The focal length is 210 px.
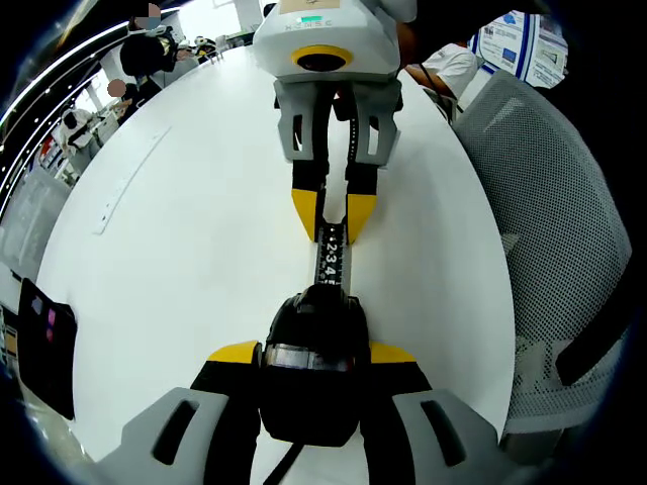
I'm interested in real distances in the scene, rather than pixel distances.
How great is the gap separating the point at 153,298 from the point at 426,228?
29.1 centimetres

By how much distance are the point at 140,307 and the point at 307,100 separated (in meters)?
0.260

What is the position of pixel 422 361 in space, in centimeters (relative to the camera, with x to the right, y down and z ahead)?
(8.3, 9.1, 13.8)

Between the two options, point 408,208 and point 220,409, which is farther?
point 408,208

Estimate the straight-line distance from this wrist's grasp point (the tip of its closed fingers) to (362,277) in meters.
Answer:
0.075

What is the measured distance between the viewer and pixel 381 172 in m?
0.226

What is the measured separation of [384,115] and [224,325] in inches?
7.90

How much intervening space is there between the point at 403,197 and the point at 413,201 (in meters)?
0.012

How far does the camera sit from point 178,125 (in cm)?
36.2

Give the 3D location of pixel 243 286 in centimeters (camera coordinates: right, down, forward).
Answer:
(-6.5, 3.4, 17.7)

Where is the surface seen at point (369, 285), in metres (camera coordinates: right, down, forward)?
(0.042, 0.032, 0.170)

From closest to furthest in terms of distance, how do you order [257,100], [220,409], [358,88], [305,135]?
[220,409]
[358,88]
[305,135]
[257,100]

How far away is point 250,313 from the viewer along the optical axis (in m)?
0.165

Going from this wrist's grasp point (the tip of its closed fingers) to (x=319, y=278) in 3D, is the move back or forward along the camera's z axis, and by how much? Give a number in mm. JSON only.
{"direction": "forward", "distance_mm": 51}

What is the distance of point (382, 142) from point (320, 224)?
0.279 ft

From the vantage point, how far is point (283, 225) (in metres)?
0.202

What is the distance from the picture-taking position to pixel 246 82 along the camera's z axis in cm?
44.1

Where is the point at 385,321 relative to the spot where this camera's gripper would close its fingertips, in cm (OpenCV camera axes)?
(5.0, 0.0, 4.0)

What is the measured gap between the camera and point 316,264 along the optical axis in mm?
172

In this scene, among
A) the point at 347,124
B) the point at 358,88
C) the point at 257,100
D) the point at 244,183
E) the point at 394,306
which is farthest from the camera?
the point at 257,100

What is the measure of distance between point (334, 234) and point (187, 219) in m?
0.173

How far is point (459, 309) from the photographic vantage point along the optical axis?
151 mm

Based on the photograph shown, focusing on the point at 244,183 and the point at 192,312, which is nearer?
the point at 192,312

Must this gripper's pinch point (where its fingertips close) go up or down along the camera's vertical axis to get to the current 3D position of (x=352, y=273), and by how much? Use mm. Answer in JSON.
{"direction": "up", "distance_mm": 36}

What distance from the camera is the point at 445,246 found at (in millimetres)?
179

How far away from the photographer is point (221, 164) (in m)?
0.259

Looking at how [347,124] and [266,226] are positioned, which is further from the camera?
[347,124]
